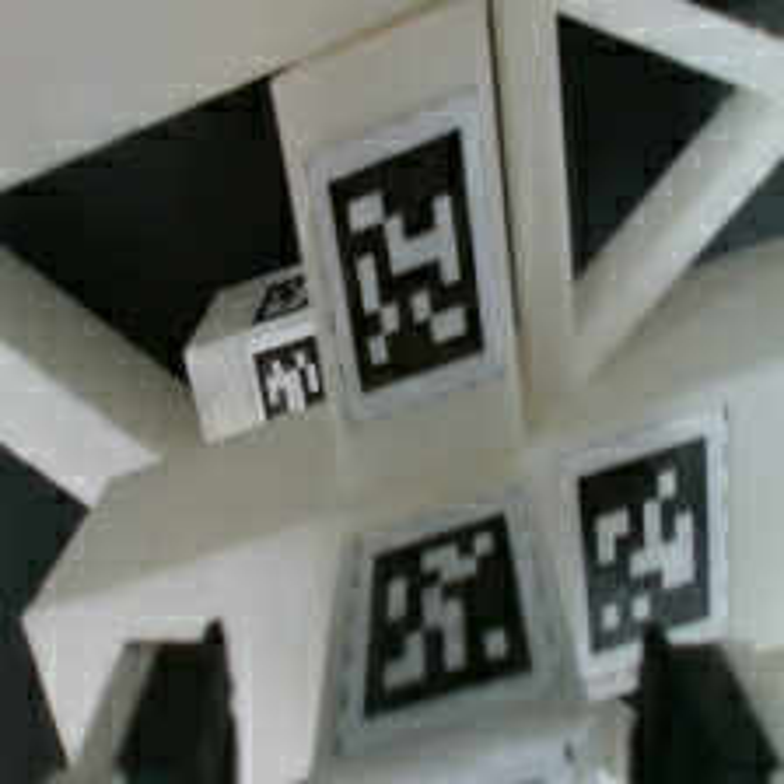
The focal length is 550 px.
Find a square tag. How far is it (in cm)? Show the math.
Location: (400, 208)
Opposite edges: (326, 272), (491, 245)
Apparent size = sqrt((491 - 326)^2 + (272 - 245)^2) = 167 px
Physical size ≈ 2.6 cm
Depth = focal length * physical size / apparent size = 550 * 2.6 / 167 = 8.6 cm
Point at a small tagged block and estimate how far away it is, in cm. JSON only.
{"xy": [250, 362], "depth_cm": 16.1}
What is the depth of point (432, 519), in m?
0.088
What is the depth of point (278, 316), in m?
0.159
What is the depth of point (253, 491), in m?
0.107
